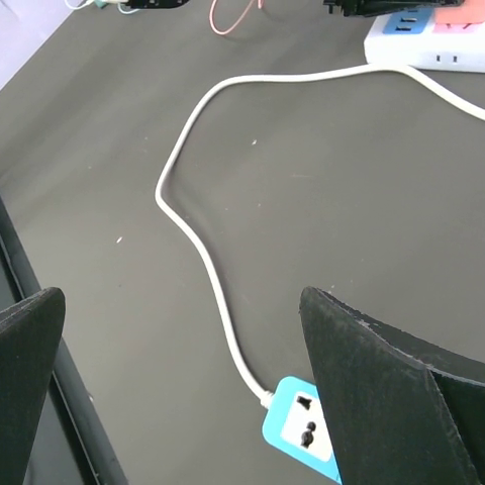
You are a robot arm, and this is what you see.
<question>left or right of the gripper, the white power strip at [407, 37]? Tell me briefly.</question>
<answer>Right!</answer>
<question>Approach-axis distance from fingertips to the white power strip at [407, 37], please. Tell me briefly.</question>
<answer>About 288 mm, forward only.</answer>
